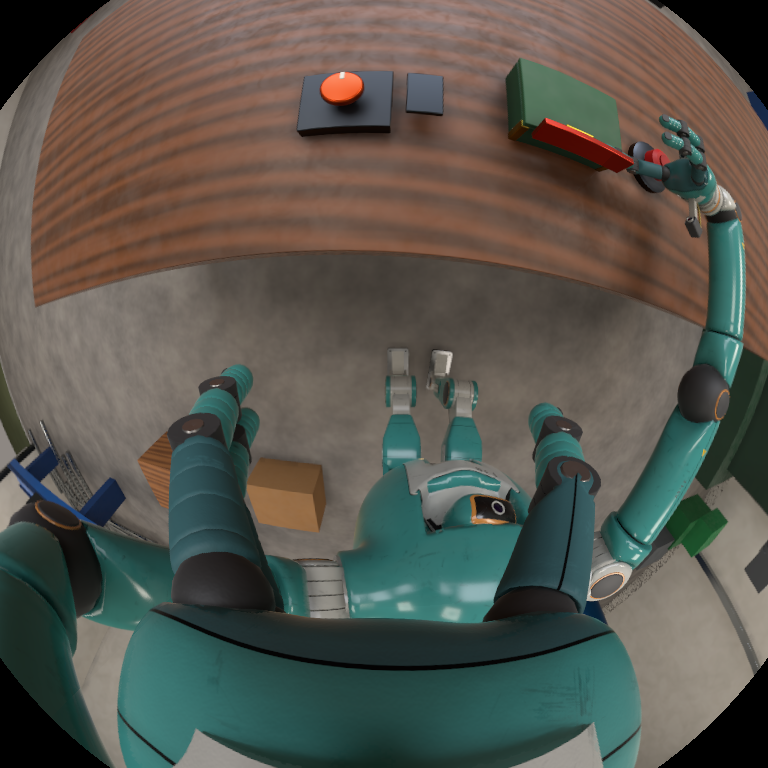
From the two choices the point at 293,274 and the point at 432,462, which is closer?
the point at 293,274

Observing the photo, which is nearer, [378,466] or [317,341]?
[317,341]

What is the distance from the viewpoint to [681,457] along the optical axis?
22.5cm

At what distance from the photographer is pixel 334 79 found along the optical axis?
0.194 meters

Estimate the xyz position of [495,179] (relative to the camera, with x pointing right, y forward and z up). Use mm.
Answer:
(148, 288, 271)

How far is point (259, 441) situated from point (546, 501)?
171.4 centimetres

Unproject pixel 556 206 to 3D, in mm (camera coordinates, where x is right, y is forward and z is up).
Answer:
(243, 294, 250)

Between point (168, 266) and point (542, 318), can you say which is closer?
point (168, 266)

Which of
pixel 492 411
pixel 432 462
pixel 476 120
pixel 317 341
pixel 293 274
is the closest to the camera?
pixel 476 120

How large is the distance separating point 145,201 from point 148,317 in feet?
4.534

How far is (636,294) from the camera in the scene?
13.07 inches

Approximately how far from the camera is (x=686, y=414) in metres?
0.238

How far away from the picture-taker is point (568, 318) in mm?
1201

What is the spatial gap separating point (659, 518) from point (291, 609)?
49.9cm

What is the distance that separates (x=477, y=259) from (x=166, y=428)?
2111 millimetres

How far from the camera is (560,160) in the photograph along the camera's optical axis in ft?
0.859

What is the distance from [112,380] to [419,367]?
219.6 cm

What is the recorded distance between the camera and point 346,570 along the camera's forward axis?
316 mm

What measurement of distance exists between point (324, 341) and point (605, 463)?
208.3 cm

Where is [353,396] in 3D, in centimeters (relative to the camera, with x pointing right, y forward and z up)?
(-15.2, 141.3, -6.2)

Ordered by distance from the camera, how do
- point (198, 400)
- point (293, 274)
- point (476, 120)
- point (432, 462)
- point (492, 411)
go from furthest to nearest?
point (432, 462)
point (492, 411)
point (293, 274)
point (476, 120)
point (198, 400)

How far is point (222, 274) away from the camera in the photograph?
45.83 inches

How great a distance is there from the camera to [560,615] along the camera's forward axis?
2.9 centimetres
